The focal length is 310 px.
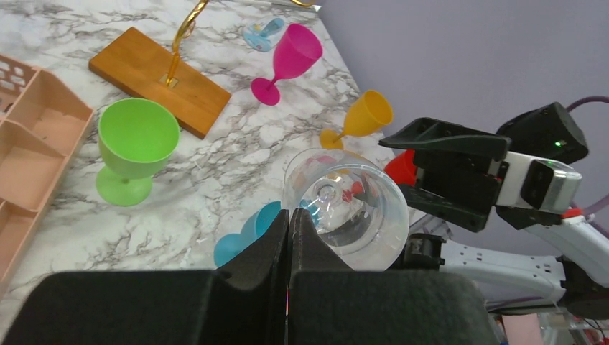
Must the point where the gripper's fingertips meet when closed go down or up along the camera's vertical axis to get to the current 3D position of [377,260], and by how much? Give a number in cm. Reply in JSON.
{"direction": "down", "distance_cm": 2.1}

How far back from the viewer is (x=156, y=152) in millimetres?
415

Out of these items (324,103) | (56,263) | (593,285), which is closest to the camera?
(56,263)

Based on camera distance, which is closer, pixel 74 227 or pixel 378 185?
pixel 378 185

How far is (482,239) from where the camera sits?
0.847 m

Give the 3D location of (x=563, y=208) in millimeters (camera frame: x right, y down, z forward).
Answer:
(232, 30, 279)

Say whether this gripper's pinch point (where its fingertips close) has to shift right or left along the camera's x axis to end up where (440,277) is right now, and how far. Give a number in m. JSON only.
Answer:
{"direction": "right", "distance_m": 0.021}

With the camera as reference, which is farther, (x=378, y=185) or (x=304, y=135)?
(x=304, y=135)

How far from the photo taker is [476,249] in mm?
584

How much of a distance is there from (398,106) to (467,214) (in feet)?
2.103

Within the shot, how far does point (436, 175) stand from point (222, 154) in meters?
0.385

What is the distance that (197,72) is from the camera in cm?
60.4

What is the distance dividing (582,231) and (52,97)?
0.759 m

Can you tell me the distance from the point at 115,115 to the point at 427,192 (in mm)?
372

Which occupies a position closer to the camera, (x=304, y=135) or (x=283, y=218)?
(x=283, y=218)

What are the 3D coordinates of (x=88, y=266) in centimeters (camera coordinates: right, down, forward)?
(-28.9, 11.9, 40.6)

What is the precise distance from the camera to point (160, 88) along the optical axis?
1.788ft

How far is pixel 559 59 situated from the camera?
2.073 ft

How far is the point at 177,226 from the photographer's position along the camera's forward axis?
49.1 cm

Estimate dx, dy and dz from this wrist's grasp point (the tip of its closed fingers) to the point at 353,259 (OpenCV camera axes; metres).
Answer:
(0.030, 0.022, 0.002)

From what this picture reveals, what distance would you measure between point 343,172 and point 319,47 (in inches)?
20.95

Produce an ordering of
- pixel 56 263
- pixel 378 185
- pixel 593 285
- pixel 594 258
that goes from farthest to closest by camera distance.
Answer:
pixel 593 285 > pixel 594 258 > pixel 56 263 > pixel 378 185

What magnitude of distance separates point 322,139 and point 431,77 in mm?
348

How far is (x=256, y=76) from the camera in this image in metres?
0.720

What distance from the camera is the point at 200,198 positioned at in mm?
530

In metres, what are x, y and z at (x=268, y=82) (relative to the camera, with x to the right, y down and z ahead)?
(-0.092, -0.220, 0.729)

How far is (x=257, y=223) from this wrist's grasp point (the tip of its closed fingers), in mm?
251
